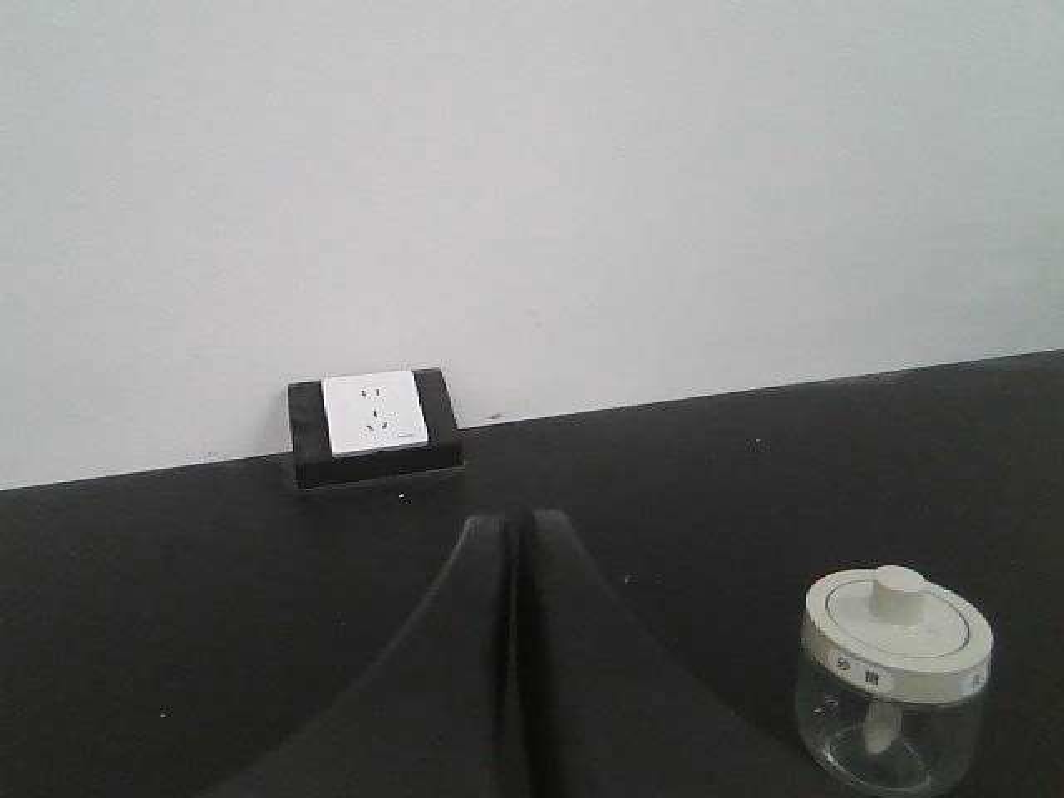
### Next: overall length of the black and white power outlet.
5.8 inches

